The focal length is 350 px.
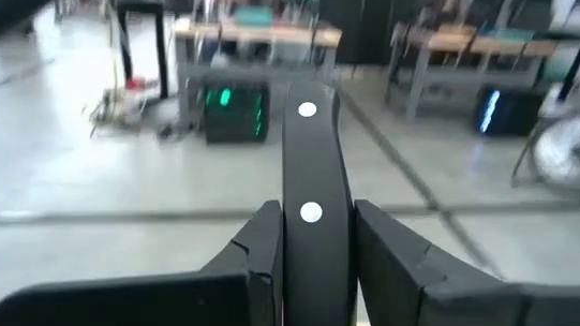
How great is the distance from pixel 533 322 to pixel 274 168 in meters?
2.530

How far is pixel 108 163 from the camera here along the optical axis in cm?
244.5

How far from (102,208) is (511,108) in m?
3.514

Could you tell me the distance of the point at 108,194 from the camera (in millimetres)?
2106

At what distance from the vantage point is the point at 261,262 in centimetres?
6.7

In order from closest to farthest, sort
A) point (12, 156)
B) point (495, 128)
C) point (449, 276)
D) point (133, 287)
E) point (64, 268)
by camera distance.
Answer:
point (133, 287)
point (449, 276)
point (64, 268)
point (12, 156)
point (495, 128)

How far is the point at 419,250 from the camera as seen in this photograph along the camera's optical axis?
0.072 m

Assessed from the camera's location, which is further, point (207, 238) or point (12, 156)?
point (12, 156)

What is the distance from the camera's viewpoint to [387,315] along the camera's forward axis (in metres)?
0.080

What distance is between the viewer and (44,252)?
165.0 centimetres

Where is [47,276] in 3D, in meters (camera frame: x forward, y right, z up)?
(1.522, -1.051, -0.491)

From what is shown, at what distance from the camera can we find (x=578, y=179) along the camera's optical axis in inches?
89.63

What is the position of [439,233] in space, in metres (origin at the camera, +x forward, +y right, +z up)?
(1.987, 0.862, -0.405)

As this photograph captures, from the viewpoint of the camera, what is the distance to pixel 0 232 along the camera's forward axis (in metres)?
1.761

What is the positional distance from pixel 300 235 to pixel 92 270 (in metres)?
1.779

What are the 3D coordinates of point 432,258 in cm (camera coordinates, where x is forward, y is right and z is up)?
(6.8, 2.8, -1.9)

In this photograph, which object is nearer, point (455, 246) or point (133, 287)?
point (133, 287)

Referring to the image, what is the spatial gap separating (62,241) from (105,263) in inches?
11.83

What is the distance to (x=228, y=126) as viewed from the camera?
2.803 meters

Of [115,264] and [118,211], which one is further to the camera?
[118,211]

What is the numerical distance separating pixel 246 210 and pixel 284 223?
1999mm

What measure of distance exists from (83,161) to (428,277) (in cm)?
280.7

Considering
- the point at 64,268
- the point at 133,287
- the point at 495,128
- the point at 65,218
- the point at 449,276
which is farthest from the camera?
the point at 495,128
